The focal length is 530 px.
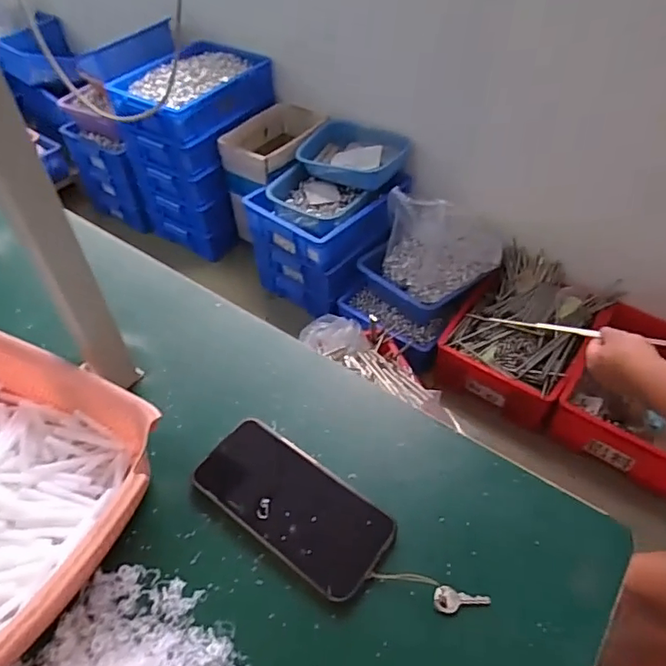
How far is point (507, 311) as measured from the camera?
1.330 m

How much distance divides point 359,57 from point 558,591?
217.5cm

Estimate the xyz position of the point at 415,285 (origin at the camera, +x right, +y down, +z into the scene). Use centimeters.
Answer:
(21.2, -12.1, 135.6)

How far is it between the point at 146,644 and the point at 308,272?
1.124 meters

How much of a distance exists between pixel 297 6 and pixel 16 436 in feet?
7.032

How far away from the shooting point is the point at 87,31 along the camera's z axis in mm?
2112

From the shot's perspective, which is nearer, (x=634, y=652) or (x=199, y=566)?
(x=199, y=566)

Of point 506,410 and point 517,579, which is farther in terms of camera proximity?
point 506,410

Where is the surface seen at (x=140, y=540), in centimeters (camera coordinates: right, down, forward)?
(-14.7, 15.9, 40.5)

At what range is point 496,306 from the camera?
135.5cm

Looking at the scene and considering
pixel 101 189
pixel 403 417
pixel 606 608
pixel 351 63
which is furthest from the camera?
pixel 351 63

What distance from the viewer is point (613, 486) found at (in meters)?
1.143

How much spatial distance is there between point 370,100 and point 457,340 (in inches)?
51.86

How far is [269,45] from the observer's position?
215.0cm

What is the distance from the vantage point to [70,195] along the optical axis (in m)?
1.923

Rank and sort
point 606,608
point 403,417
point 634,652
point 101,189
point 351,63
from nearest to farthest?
point 606,608
point 403,417
point 634,652
point 101,189
point 351,63

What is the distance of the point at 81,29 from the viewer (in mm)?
2102

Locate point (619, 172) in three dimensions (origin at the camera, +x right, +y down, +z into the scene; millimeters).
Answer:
(675, -378, 1243)

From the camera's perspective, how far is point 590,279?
4.414 ft

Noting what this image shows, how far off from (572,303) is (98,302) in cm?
118.9

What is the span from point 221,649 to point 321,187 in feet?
4.151

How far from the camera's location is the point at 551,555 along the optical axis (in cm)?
39.5

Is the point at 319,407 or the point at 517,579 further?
the point at 319,407
